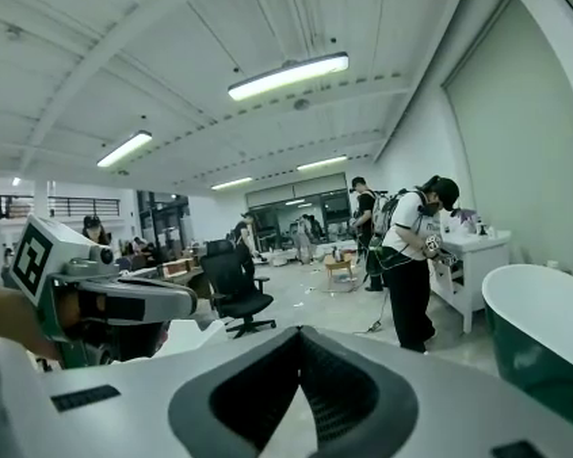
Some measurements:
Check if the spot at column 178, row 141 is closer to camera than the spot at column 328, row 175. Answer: yes
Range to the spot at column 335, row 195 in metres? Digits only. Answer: 4.72
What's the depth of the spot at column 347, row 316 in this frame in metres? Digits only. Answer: 2.24
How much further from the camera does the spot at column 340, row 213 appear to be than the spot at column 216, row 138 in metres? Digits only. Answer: 1.38
